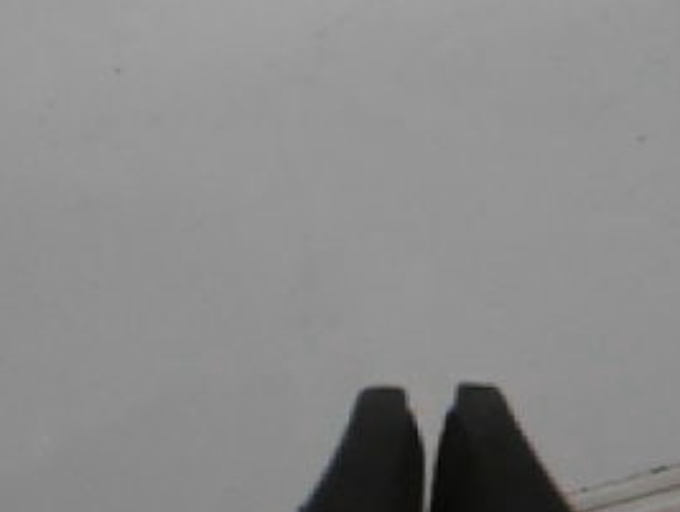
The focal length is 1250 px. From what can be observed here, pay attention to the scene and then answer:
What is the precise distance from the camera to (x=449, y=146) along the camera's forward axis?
7.02 inches

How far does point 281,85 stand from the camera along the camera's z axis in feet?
0.582

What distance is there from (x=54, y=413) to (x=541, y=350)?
0.065 metres

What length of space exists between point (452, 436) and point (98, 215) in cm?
8.3

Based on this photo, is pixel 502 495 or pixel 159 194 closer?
pixel 502 495

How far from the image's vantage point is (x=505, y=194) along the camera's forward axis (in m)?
0.178

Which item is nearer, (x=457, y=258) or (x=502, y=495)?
(x=502, y=495)

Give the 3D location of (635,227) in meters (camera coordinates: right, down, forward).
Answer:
(0.043, -0.004, 0.179)

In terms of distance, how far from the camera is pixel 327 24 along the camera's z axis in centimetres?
18.0

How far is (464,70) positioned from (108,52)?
0.166ft

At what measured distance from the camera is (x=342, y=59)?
7.04 inches

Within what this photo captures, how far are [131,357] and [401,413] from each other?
7.1cm

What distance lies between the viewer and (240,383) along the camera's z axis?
171 millimetres

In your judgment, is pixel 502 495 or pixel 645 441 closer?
pixel 502 495

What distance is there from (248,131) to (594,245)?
5.2 centimetres

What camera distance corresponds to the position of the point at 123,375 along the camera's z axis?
0.557 feet

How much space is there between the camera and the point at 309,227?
0.175 meters

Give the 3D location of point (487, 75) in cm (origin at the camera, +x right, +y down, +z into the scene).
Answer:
(2.2, -2.6, 18.1)

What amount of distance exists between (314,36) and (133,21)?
0.083 feet

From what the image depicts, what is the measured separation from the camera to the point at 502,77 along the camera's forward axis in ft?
0.594

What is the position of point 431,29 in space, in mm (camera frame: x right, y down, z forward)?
(13, -33, 181)
